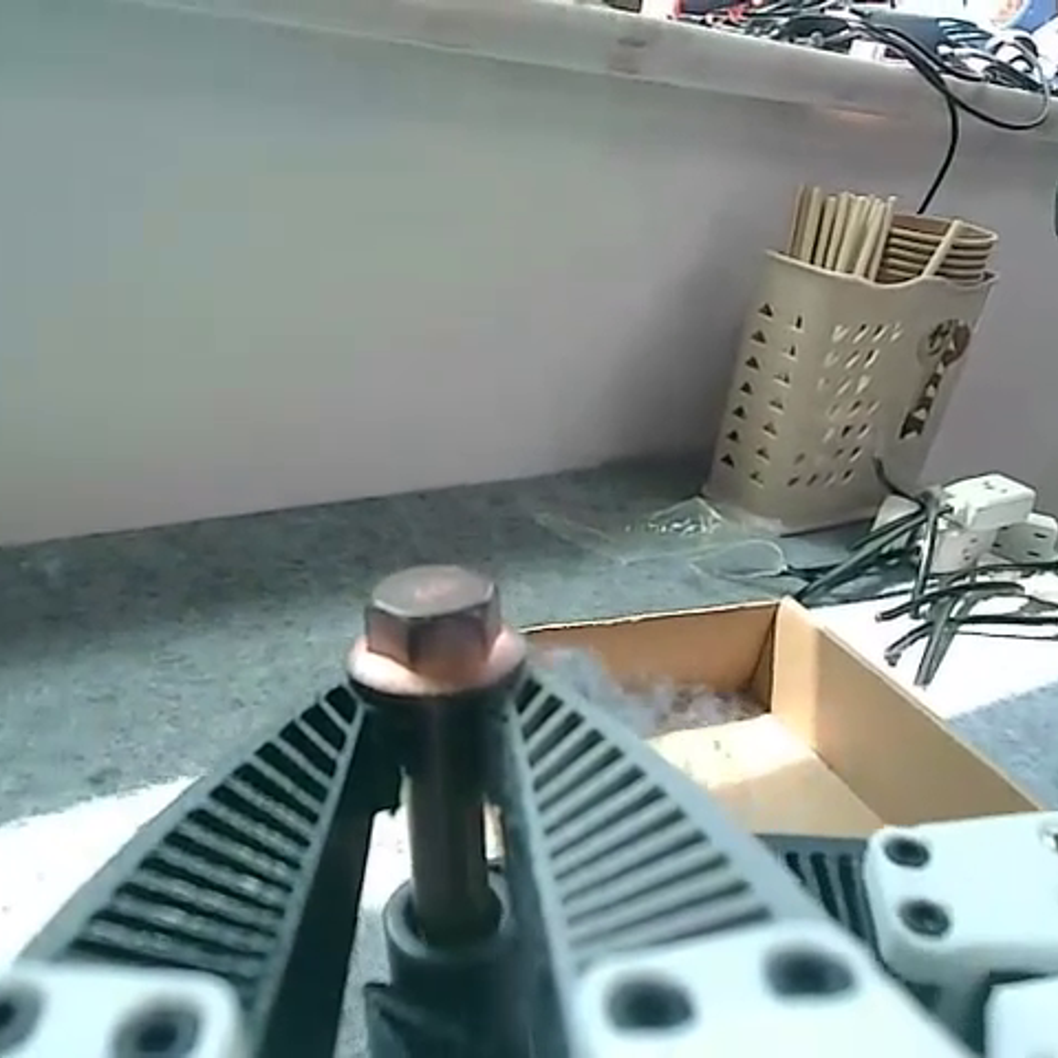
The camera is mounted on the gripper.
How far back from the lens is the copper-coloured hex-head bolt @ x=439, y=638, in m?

0.119

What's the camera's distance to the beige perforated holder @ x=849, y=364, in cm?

59.3

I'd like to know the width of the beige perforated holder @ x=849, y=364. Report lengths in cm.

14.4

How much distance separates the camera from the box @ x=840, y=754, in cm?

39.9

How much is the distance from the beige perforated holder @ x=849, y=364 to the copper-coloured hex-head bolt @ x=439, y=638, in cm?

54.0

